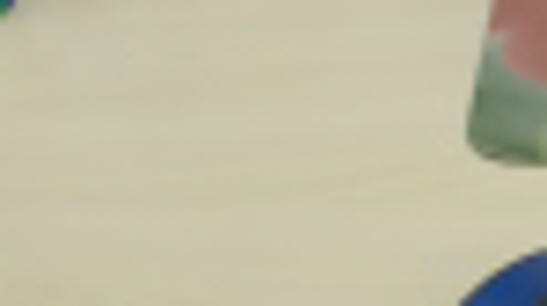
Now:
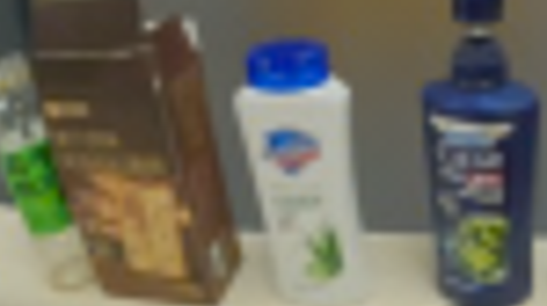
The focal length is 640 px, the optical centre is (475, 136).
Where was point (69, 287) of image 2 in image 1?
out of view
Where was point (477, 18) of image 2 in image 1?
out of view
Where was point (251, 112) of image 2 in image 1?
out of view
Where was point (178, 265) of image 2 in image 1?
out of view
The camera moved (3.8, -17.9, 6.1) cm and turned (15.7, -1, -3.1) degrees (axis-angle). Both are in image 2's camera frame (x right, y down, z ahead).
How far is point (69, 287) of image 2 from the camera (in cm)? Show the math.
Same point in image 1: out of view, so can't triangulate
Depth by eye: about 48.0 cm
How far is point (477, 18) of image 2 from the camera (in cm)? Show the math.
Same point in image 1: out of view, so can't triangulate
Depth by eye: about 38.4 cm
